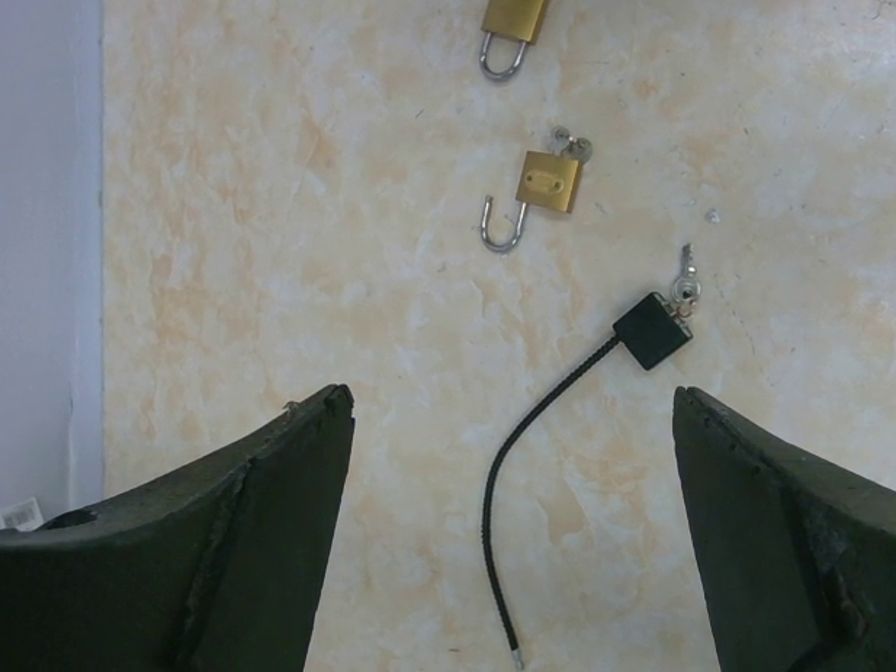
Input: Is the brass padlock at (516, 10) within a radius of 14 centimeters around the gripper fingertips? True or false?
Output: False
